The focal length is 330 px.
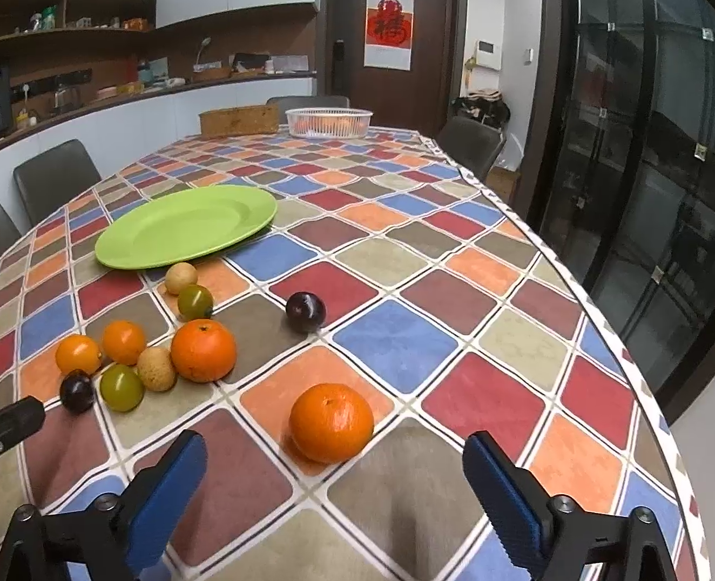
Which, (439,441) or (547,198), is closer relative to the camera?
(439,441)

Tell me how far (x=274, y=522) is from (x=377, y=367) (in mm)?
112

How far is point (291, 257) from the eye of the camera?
30.6 cm

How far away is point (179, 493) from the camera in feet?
0.253

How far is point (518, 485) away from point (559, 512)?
16 millimetres

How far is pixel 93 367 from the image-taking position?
165 millimetres

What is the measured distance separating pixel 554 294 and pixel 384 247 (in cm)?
18.2

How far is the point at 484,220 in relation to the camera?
1.430 feet

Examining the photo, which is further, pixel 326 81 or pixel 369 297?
pixel 326 81

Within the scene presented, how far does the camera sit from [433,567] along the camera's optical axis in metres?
0.106

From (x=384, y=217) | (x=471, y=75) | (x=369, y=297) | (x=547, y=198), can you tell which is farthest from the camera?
(x=471, y=75)

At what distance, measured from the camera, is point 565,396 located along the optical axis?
7.61 inches

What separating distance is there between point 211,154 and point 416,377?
763 millimetres

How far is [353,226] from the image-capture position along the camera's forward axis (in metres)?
0.372

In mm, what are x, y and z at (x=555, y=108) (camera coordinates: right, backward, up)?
(1102, -1415, 1049)

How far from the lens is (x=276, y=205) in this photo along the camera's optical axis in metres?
0.357

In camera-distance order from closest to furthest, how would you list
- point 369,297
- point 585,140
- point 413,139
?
point 369,297 → point 413,139 → point 585,140

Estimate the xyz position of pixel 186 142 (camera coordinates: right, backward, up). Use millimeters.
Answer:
(-561, -947, 525)

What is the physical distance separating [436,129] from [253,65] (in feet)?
4.525

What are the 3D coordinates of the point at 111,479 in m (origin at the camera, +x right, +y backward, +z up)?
(-0.130, -0.118, -0.095)

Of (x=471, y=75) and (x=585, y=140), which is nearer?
(x=585, y=140)

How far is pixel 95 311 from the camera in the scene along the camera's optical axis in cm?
22.7

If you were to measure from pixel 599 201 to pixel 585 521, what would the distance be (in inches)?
65.79
